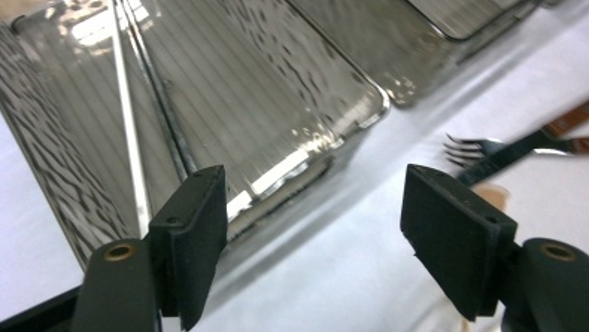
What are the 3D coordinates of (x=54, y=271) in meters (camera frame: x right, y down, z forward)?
(-0.147, 0.065, 0.194)

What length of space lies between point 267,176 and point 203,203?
0.14 meters

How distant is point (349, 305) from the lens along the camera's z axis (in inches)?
7.74

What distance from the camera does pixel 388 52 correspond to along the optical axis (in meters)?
0.22

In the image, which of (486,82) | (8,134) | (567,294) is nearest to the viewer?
(567,294)

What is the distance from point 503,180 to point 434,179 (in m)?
0.18

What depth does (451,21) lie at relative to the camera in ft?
0.92

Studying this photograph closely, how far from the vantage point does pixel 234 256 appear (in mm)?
202

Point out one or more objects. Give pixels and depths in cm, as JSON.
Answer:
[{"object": "straw", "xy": [126, 99], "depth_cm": 23.5}]

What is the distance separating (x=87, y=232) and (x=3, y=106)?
7.3cm

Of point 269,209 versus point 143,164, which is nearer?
point 269,209

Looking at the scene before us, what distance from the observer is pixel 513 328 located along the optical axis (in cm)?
6.5

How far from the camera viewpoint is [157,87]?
24.2 cm

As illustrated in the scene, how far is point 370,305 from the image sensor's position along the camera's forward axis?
7.77 inches

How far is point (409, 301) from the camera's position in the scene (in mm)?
200

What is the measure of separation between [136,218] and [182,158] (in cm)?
4.9

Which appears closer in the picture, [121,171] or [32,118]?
[32,118]

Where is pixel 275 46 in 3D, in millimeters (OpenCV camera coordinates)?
(-14, -85, 230)
